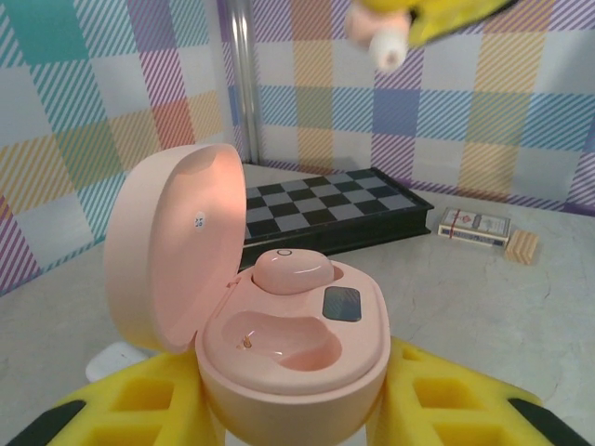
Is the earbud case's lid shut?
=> No, the lid is standing open.
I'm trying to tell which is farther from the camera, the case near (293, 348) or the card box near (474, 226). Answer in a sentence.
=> The more distant is the card box.
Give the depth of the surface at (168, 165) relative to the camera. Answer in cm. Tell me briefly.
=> Depth: 6.4 centimeters.
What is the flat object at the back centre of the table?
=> A black checkered game board
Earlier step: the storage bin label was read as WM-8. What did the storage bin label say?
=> WM-8
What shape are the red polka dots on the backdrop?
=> The backdrop has no polka dots; it has a multicoloured plaid pattern.
